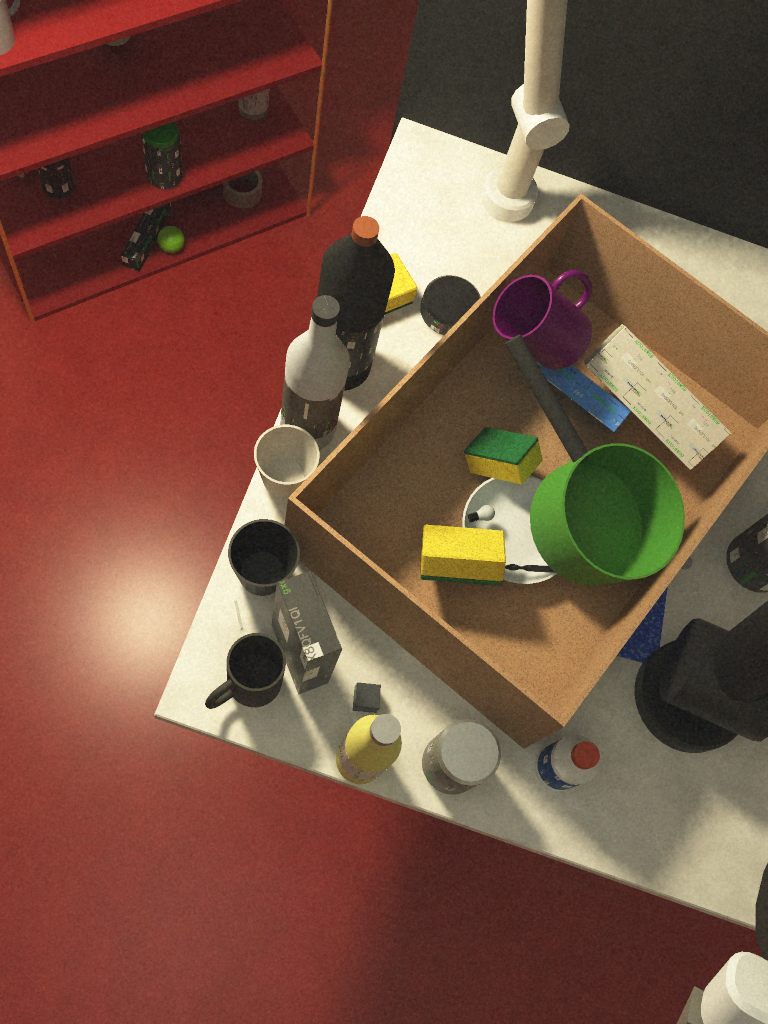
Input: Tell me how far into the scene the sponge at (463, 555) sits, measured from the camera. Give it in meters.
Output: 1.25
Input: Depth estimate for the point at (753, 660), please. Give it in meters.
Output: 1.10
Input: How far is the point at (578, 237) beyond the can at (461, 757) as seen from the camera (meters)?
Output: 0.29
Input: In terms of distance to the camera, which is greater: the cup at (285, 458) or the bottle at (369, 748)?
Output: cup
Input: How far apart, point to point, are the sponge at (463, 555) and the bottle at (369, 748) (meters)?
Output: 0.29
